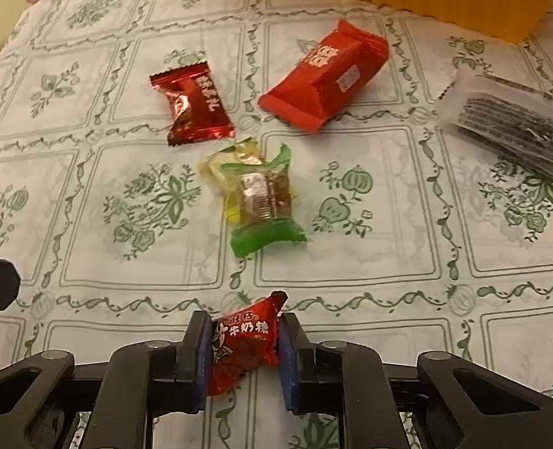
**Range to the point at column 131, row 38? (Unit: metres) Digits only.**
0.30

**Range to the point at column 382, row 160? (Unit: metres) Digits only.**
0.22

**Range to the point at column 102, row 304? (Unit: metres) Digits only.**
0.19

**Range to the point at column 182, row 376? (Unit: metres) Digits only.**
0.09

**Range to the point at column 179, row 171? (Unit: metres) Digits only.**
0.22

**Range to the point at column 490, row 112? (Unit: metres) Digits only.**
0.20

